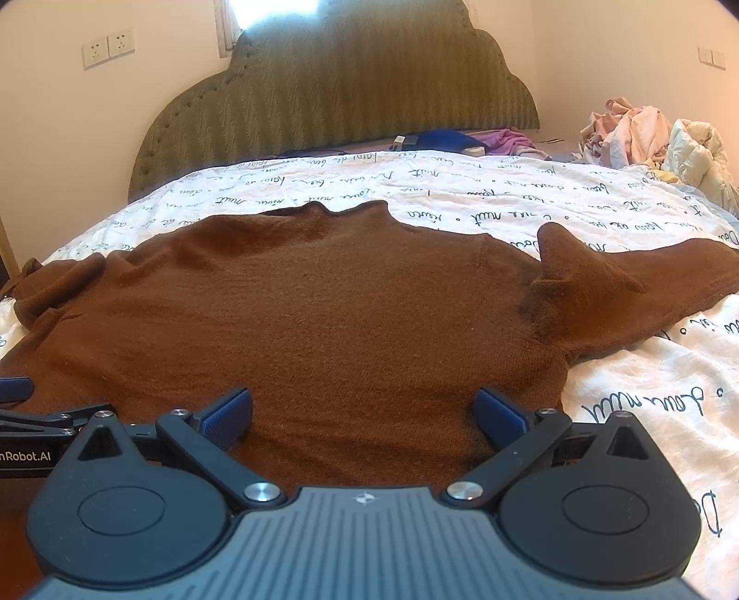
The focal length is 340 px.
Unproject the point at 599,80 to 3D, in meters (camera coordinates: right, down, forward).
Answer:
(1.358, -1.343, 1.323)

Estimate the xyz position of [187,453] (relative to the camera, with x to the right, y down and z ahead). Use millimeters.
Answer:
(-41, 33, 67)

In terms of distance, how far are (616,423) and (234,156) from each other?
3.619 feet

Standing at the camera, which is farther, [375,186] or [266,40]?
[266,40]

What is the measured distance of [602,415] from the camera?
4.93 inches

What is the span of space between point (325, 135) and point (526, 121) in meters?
1.409

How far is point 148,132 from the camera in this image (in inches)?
29.30

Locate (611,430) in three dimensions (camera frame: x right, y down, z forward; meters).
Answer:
(0.067, 0.033, 0.072)

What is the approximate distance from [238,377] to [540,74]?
2.468 meters

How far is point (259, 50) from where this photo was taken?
81.3 centimetres

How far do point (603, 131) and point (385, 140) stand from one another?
79.7cm

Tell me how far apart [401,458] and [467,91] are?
1.734m

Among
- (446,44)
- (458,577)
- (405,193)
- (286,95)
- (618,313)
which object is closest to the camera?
(458,577)

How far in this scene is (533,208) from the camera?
357mm

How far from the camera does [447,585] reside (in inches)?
1.40

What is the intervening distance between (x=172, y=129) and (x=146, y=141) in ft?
0.285

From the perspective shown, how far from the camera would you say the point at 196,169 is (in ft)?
2.880

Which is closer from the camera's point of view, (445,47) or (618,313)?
(618,313)

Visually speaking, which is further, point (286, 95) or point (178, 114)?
point (286, 95)

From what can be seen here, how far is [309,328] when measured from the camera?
163 millimetres

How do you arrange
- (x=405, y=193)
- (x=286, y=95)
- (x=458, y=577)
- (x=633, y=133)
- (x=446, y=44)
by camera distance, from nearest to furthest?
(x=458, y=577) → (x=405, y=193) → (x=633, y=133) → (x=286, y=95) → (x=446, y=44)

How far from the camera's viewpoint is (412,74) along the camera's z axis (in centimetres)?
116.1

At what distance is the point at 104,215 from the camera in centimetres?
76.7
